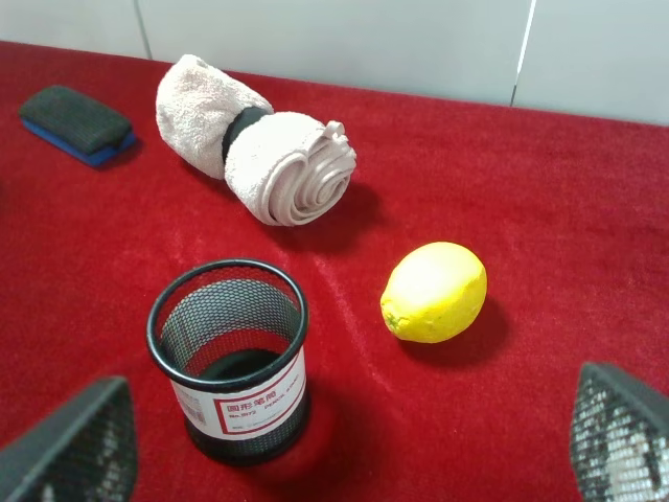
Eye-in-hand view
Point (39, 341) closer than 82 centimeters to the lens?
yes

